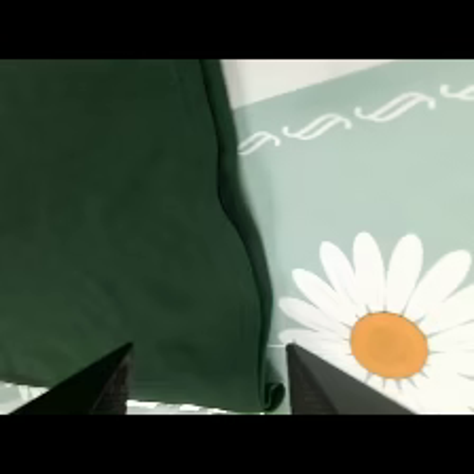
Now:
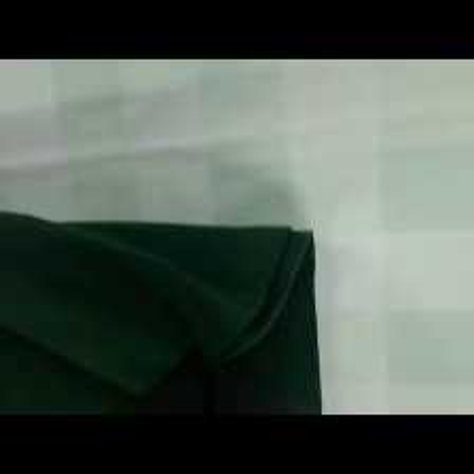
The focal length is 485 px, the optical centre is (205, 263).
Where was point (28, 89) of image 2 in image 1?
out of view
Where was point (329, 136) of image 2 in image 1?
out of view
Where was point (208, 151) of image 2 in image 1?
out of view
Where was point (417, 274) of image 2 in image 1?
out of view
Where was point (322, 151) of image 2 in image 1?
out of view
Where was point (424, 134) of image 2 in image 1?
out of view
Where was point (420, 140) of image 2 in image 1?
out of view
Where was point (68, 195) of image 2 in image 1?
out of view
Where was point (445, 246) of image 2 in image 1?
out of view
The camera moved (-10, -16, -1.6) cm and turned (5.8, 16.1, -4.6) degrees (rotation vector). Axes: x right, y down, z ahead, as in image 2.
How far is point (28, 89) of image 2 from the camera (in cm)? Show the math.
Match in image 1: out of view, so can't triangulate
Depth by eye: about 26.0 cm
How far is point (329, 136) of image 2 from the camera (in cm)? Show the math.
Match in image 1: out of view, so can't triangulate
Depth by eye: about 22.5 cm
